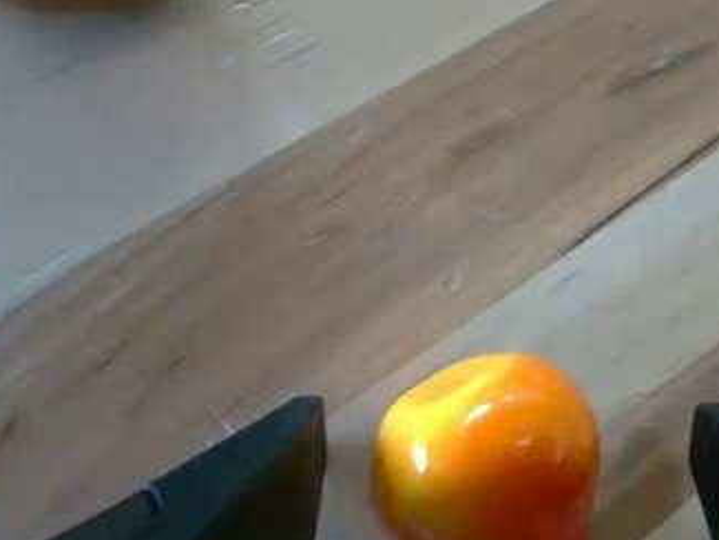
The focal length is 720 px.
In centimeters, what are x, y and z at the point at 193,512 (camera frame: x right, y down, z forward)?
(-1.6, 2.3, 7.0)

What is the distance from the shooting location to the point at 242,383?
0.373 feet

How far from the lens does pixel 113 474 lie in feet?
0.357

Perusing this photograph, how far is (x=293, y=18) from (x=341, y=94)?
0.061 ft

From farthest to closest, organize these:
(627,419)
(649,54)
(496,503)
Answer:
(649,54)
(627,419)
(496,503)

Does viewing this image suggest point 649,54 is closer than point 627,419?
No

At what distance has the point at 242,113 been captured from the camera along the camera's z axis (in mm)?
131

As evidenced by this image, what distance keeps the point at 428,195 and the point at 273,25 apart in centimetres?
4.5

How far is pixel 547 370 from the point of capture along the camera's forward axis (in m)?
0.099

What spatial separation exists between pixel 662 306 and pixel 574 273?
0.054 feet

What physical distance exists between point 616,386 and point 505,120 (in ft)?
0.172

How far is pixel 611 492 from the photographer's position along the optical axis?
0.108m

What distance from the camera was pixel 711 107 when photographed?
0.134m

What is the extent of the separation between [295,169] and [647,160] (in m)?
0.064

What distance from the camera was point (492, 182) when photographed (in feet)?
0.417

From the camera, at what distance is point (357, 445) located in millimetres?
110

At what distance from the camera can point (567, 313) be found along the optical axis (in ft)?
0.388

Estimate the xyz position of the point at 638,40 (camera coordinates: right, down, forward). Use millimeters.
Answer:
(55, -45, 139)

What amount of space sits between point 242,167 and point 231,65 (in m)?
0.021

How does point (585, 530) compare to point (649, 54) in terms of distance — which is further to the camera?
point (649, 54)

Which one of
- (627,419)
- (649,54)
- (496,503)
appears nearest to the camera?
(496,503)

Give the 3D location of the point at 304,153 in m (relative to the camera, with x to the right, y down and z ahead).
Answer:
(-0.009, -0.020, 0.129)

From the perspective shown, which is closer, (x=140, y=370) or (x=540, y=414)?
(x=540, y=414)
